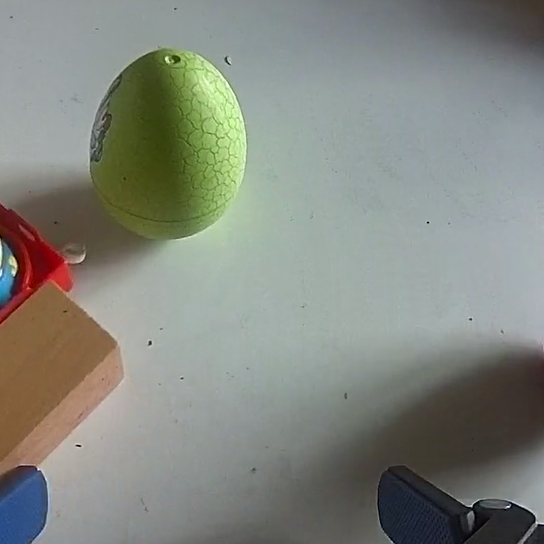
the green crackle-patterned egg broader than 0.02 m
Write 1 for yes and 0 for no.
1
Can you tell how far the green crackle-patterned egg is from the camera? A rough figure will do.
0.15 m
